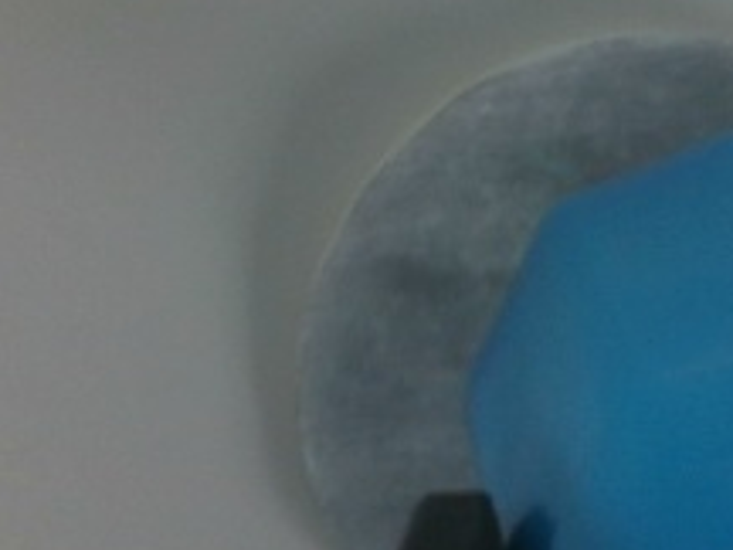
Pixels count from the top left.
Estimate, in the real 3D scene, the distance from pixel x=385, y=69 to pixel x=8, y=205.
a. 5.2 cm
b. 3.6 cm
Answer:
a.
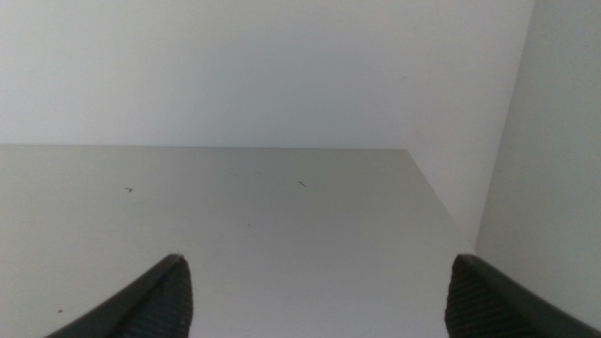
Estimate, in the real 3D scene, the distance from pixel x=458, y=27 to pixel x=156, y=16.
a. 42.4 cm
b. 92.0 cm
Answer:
a.
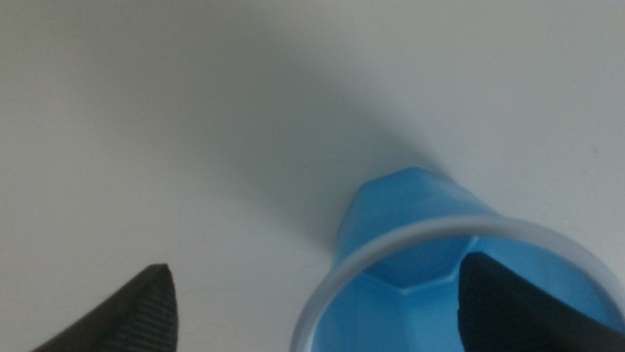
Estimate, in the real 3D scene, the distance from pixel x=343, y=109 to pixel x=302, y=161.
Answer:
2.3 cm
